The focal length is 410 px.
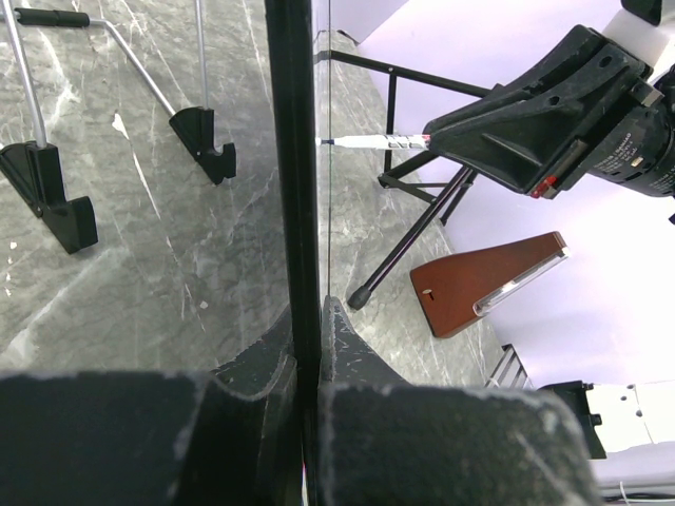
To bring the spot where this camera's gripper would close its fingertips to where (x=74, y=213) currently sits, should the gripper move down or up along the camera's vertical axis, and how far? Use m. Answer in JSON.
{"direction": "up", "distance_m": 0.043}

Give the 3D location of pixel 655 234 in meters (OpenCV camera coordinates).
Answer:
(0.526, -0.035, 0.672)

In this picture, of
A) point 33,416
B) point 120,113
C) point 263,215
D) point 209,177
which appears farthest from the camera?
point 263,215

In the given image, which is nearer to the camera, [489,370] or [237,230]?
[237,230]

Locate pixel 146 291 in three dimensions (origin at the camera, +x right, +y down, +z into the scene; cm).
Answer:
(-13.5, 2.5, 29.2)

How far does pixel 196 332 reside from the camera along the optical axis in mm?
309

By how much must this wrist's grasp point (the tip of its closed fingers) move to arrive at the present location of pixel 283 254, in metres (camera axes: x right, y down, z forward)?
(-0.048, -0.019, 0.270)

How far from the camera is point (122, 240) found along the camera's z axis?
0.964ft

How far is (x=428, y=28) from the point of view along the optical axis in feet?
2.67

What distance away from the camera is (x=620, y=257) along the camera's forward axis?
0.70 m

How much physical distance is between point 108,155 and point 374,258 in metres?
0.34

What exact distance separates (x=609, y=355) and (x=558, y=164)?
0.61 m

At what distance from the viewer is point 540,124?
27.2cm

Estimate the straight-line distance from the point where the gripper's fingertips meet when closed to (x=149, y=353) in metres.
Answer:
0.18

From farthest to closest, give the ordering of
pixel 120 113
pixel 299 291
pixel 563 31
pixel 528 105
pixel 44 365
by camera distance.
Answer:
pixel 563 31 → pixel 120 113 → pixel 528 105 → pixel 44 365 → pixel 299 291

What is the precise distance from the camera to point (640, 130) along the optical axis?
0.28m

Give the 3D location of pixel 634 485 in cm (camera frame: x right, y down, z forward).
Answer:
(51.4, 39.6, 70.4)

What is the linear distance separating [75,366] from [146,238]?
105 mm

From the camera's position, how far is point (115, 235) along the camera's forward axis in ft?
0.96

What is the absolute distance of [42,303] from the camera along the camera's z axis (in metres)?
0.24

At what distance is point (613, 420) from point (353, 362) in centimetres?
50.7

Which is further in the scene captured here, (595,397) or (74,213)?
(595,397)

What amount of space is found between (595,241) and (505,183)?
54.0 centimetres

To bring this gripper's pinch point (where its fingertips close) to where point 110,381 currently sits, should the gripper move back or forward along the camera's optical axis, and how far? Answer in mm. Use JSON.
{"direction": "back", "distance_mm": 115}

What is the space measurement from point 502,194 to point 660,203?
246 millimetres

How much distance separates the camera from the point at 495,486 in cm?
2.9

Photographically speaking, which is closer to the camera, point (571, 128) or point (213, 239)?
point (571, 128)
